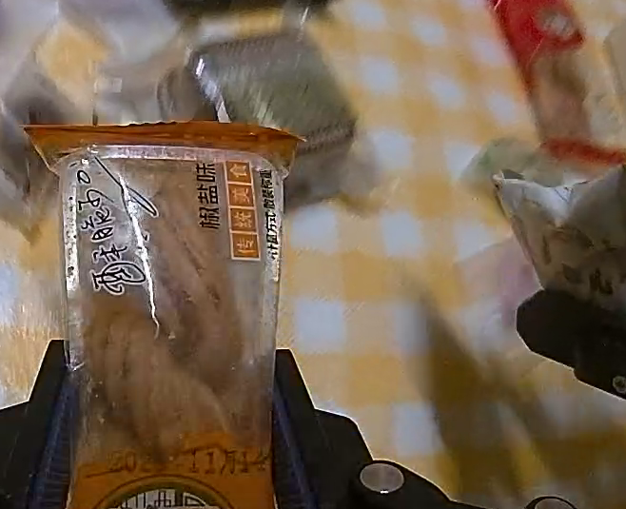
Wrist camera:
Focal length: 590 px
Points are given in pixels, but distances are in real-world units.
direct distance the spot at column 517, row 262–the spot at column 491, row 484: 0.097 m
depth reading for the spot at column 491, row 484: 0.231 m
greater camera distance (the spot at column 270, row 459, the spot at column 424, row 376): The spot at column 424, row 376
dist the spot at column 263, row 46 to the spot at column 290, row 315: 0.099 m
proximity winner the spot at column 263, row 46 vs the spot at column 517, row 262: The spot at column 263, row 46
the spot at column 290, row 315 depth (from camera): 0.220 m
